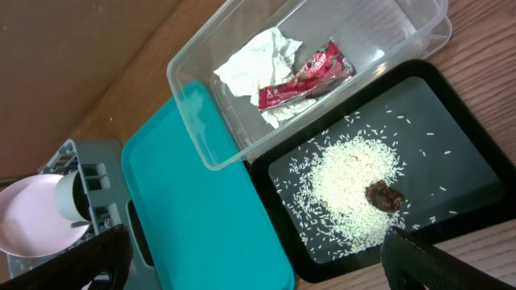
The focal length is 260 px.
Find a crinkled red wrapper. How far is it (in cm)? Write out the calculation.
Location: (328, 68)
Endpoints: (263, 110), (343, 57)
Size in the image = √((343 − 263)² + (110 − 57)²) = 96 px
True size ≈ 12.6 cm
Depth = focal length × true size / size in the image = 260 × 12.6 / 96 = 34.1 cm
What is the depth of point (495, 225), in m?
0.274
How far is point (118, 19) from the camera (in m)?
0.507
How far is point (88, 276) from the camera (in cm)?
7.2
